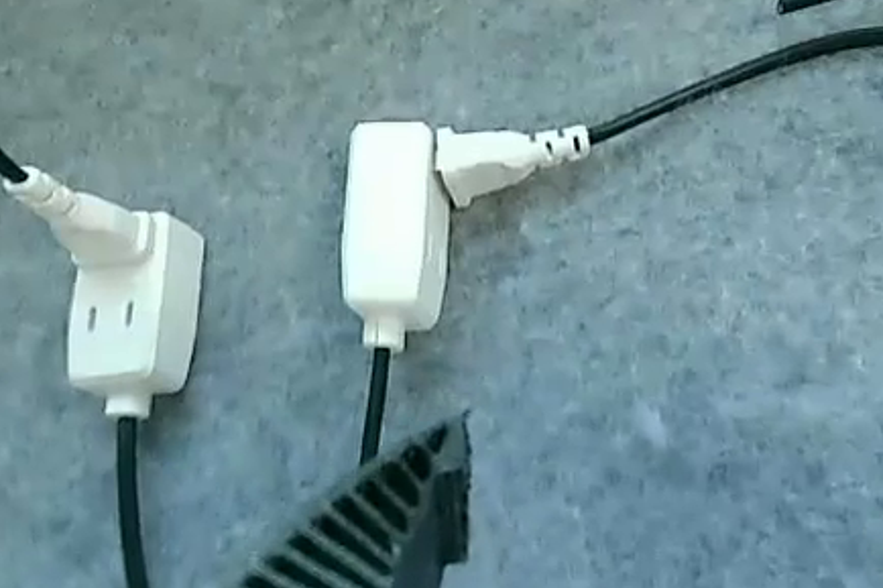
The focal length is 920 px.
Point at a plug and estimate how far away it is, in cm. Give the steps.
Location: (397, 208)
Endpoints: (389, 348), (402, 123)
Apparent size = sqrt((402 - 389)^2 + (348 - 123)^2) = 225 px
Physical size ≈ 5.2 cm
Distance = focal length * physical size / apparent size = 920 * 5.2 / 225 = 21.3 cm
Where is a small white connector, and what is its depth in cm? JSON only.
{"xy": [135, 304], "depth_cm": 23.4}
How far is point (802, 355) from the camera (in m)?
0.196
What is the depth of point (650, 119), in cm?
21.5
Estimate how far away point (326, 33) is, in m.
0.251
